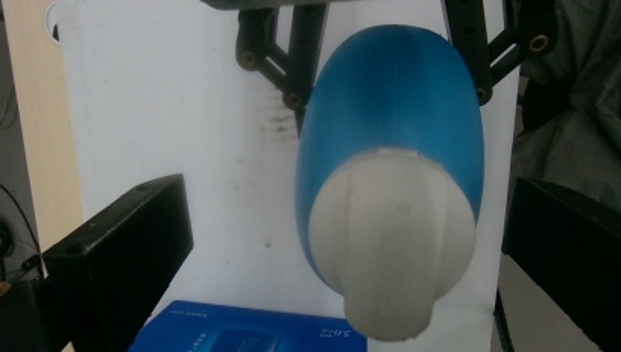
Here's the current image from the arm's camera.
Point column 513, row 113 and the cap located at column 394, row 238 are 34.3 centimetres apart.
Comparing how far the cap located at column 394, row 238 and point column 41, row 114 are from the camera, the nearer is the cap located at column 394, row 238.
The bottle located at column 394, row 100 and point column 526, row 129 are 54.6 centimetres apart.
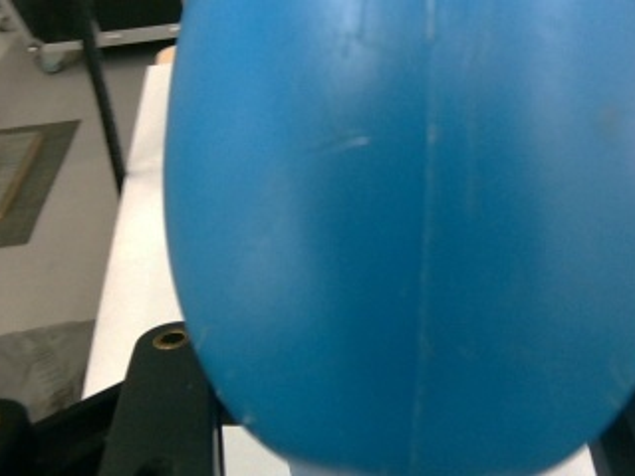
Point column 52, row 159 and point column 370, row 334 are 181.7 centimetres apart.
Comparing how far point column 231, row 306 and point column 52, row 159 are from the camera, the nearer is point column 231, row 306.
The bottle located at column 423, row 227 and point column 147, row 425 are 4.9 centimetres apart.
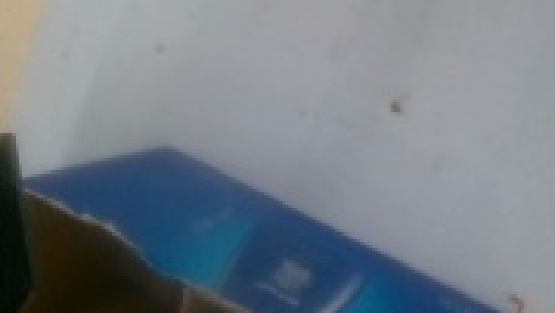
Point column 94, row 221 and point column 246, row 261 are 7.2 centimetres apart.
Comparing how far point column 54, row 230 and point column 339, row 122 are from the camera, the nearer is point column 54, row 230.
Point column 230, row 233 and point column 168, row 29 are 15.6 centimetres apart.
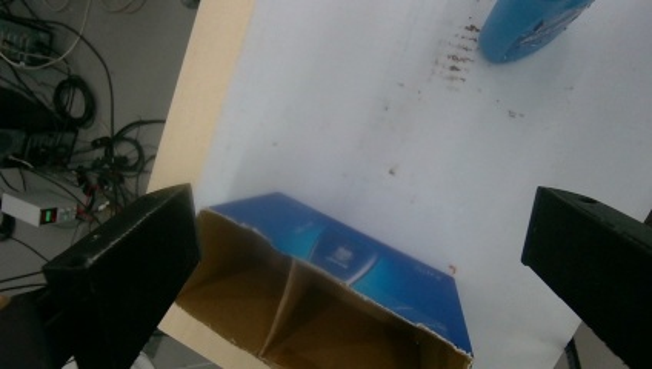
Point column 272, row 16 and the box located at column 339, row 306 are 37.2 centimetres apart.
Comparing how far the box located at column 339, row 306 and the bottle located at column 531, row 26 are from the camera, the nearer is the bottle.
The bottle located at column 531, row 26 and point column 26, row 283 are 207.7 centimetres apart.
